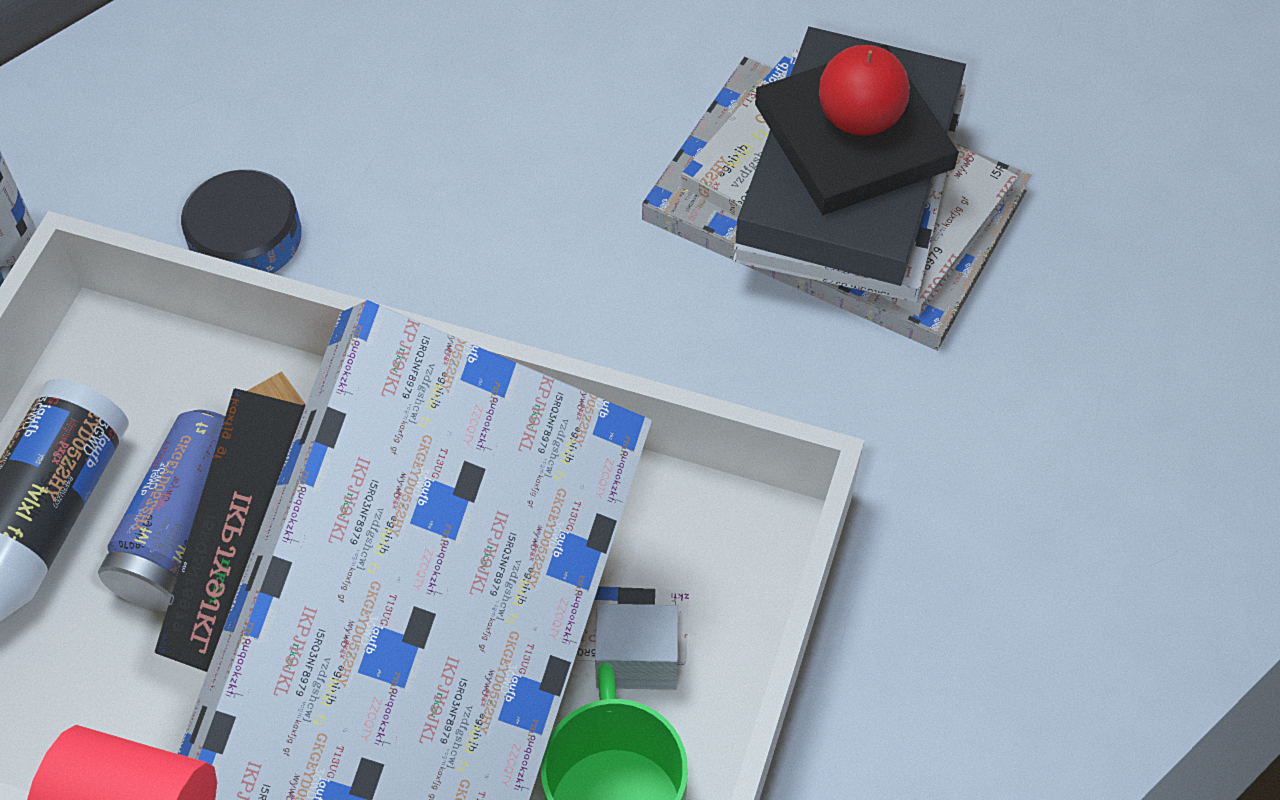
Operator: Not the pixel distance, the real one: how far is the jar at (x=162, y=514) from the box at (x=846, y=156) (centimetres)? Round it.
Robot: 53
Operator: how far apart the can at (x=243, y=220) and the mug at (x=614, y=752)
(Unit: centimetres) Round it.
Robot: 49
Operator: How far back from the lens is the surface at (x=850, y=177) (centimetres)? Round it.
Robot: 126
Operator: How far is it from the surface at (x=0, y=183) over to the surface at (x=735, y=632) (centimetres)? Round it.
Robot: 61
Operator: Determine the distance from the surface at (x=979, y=208) to the surface at (x=850, y=177). (Unit: centimetres) Round it.
Robot: 13
Operator: What's the depth to the jar at (x=162, y=514) (centimetres)? Round it.
Robot: 117
Operator: Is the mug at (x=614, y=752) less than 200 centimetres from the camera? Reply YES or NO.
Robot: YES
Operator: distance camera the can at (x=243, y=220)
(Unit: centimetres) Round it.
Robot: 133
